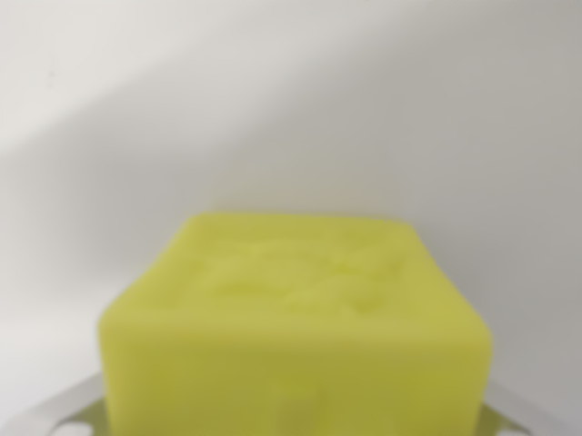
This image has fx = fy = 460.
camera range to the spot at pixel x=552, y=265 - 11.3 centimeters
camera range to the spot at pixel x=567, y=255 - 11.2 centimeters
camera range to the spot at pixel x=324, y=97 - 10.1 centimeters
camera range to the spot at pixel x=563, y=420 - 12.7 centimeters
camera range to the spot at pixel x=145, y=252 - 11.3 centimeters
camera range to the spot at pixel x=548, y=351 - 12.0 centimeters
